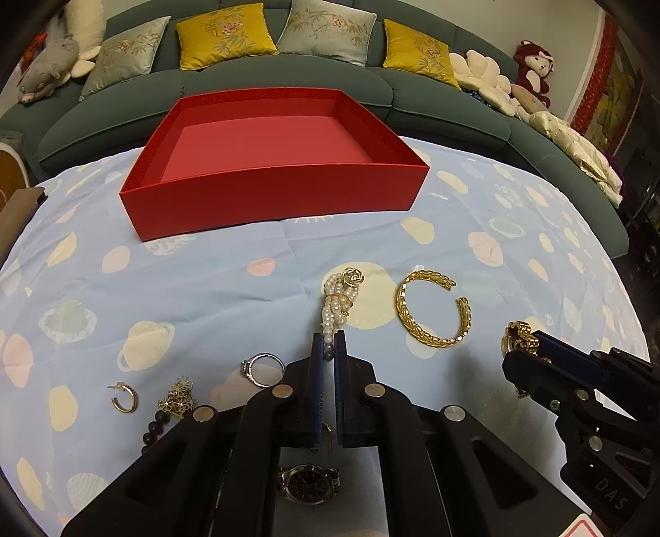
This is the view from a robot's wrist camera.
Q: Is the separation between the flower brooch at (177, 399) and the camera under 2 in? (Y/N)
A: N.
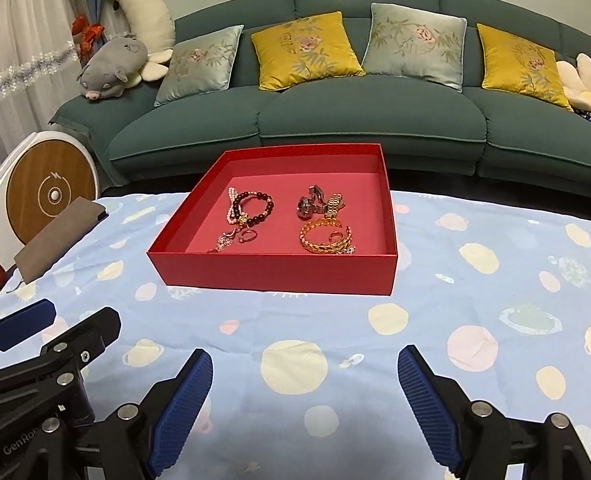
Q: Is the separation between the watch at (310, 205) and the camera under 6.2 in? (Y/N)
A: N.
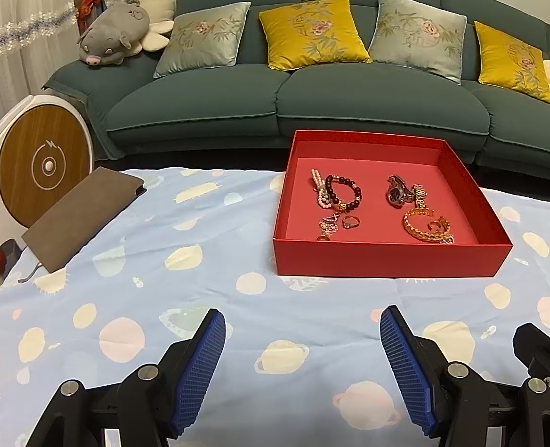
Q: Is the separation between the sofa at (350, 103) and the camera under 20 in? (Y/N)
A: N.
